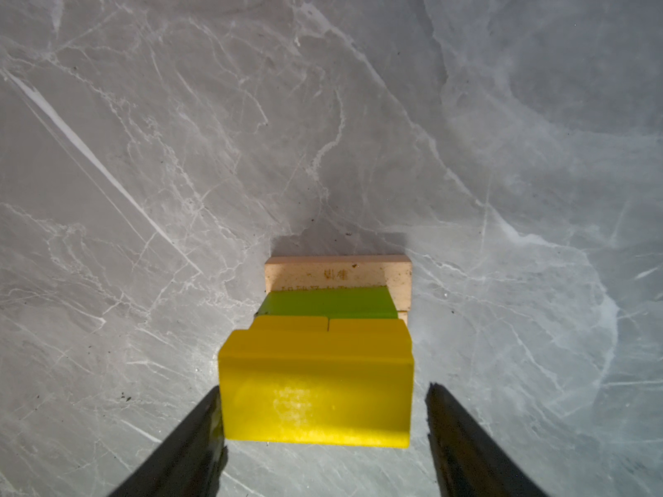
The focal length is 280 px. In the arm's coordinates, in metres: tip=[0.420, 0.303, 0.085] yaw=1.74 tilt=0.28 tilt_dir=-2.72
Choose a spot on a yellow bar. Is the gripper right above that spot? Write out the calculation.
Yellow bar: at (314, 413)
Going straight down, the gripper lands at: (326, 400)
Offset right in the picture ~ -0.003 m
Offset up in the picture ~ 0.001 m
Picture right, in the arm's axes = (cos(yaw), sin(yaw)) = (cos(1.74), sin(1.74)) = (-0.168, 0.986)
Picture up, in the arm's axes = (-sin(yaw), cos(yaw)) = (-0.986, -0.168)
Move = offset right * picture right + offset up * picture up = -0.003 * (-0.168, 0.986) + 0.001 * (-0.986, -0.168) = (0.000, -0.003) m
Target = tip + move = (0.420, 0.303) + (0.000, -0.003) = (0.420, 0.300) m
Distance to move = sqrt(0.000**2 + (-0.003)**2) = 0.003 m
Lined up (within 0.02 m)? 0.003 < 0.02, so yes
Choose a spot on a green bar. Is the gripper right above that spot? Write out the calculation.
Green bar: at (327, 302)
Going straight down, the gripper lands at: (326, 400)
Offset right in the picture ~ -0.002 m
Offset up in the picture ~ 0.017 m
Picture right, in the arm's axes = (cos(yaw), sin(yaw)) = (cos(1.74), sin(1.74)) = (-0.168, 0.986)
Picture up, in the arm's axes = (-sin(yaw), cos(yaw)) = (-0.986, -0.168)
Move = offset right * picture right + offset up * picture up = -0.002 * (-0.168, 0.986) + 0.017 * (-0.986, -0.168) = (-0.016, -0.005) m
Target = tip + move = (0.420, 0.303) + (-0.016, -0.005) = (0.404, 0.298) m
Distance to move = sqrt((-0.016)**2 + (-0.005)**2) = 0.017 m
Lined up (within 0.02 m)? 0.017 < 0.02, so yes
